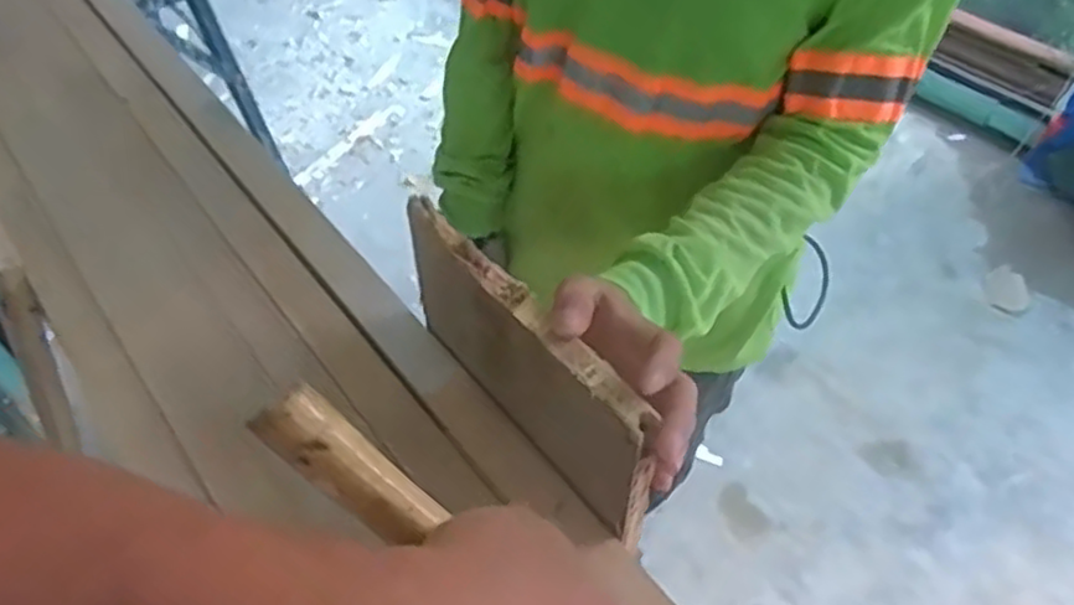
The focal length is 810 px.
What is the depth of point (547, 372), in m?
0.521
